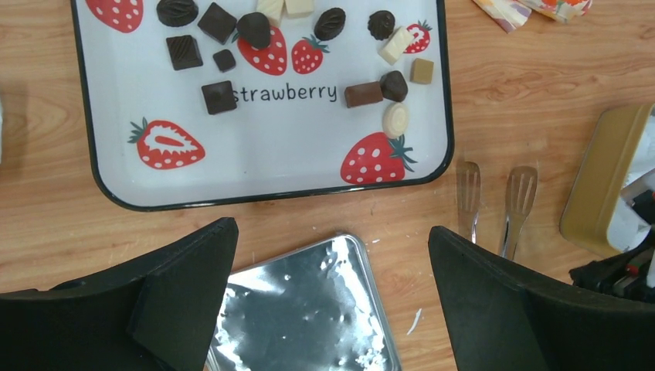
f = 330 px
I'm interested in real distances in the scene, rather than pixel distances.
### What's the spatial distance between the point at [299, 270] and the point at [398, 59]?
~250 millimetres

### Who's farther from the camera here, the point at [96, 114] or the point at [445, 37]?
the point at [445, 37]

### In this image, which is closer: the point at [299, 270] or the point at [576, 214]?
the point at [299, 270]

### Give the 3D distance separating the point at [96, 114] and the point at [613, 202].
~540 millimetres

